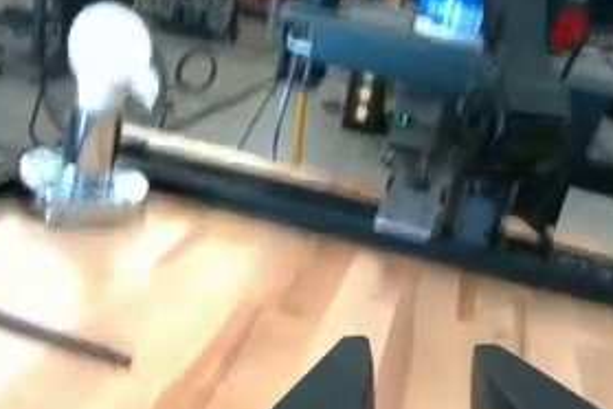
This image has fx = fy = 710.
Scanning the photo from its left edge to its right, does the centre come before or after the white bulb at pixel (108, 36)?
after

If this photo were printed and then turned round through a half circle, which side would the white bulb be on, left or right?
right

